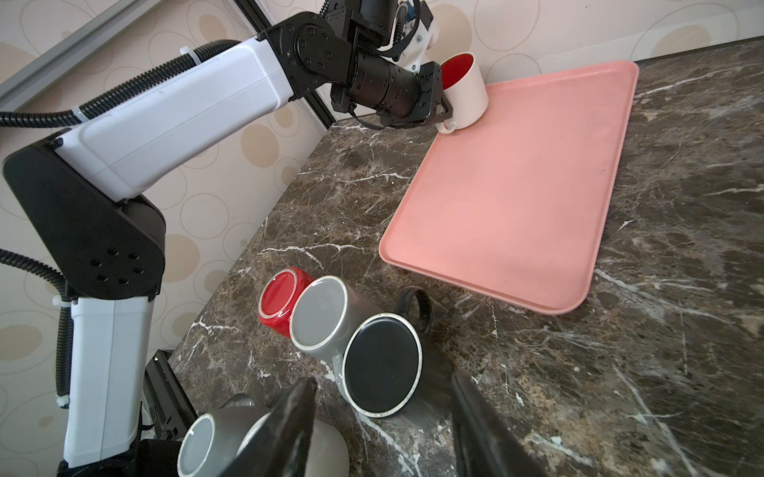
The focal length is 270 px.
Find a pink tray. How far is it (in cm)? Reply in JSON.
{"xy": [497, 225], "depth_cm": 35.1}
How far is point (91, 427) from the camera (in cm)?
27.4
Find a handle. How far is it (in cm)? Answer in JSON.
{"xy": [410, 292], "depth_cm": 27.3}
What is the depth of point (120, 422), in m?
0.290
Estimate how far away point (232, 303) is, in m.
0.566
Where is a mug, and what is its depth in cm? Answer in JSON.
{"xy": [465, 92], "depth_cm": 42.4}
